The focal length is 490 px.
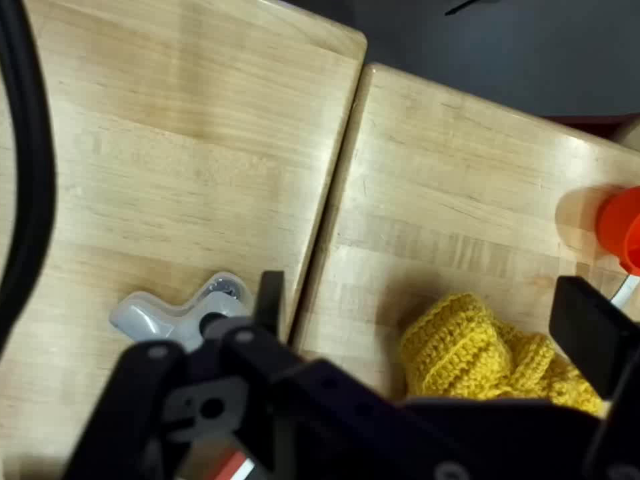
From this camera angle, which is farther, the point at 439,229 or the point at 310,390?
the point at 439,229

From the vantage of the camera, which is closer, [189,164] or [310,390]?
[310,390]

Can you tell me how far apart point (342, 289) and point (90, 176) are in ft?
0.58

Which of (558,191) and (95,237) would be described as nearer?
(95,237)

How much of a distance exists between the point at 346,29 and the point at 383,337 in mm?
215

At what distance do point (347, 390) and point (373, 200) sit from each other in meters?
0.26

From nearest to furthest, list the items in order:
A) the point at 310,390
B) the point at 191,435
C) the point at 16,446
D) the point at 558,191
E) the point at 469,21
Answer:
1. the point at 310,390
2. the point at 191,435
3. the point at 16,446
4. the point at 558,191
5. the point at 469,21

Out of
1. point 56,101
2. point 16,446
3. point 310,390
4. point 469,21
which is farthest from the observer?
point 469,21

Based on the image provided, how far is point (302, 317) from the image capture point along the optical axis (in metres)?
0.34

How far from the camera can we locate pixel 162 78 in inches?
11.51

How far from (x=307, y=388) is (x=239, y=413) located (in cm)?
3.4

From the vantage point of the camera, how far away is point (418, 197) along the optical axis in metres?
0.35

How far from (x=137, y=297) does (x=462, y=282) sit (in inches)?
9.07

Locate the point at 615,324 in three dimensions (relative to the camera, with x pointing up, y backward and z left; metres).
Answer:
(-0.022, -0.125, -0.076)

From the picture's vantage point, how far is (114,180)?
294 mm

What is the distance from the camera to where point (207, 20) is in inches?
11.55

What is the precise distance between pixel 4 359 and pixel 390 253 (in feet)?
0.83

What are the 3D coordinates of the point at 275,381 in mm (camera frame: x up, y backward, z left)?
(-27, -95, 9)

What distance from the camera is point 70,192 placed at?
289mm

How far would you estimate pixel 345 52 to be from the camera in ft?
1.04

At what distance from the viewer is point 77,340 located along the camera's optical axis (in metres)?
0.30

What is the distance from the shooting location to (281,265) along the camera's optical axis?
33.0 centimetres

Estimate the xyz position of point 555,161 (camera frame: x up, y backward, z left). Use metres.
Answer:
(0.061, -0.374, -0.182)
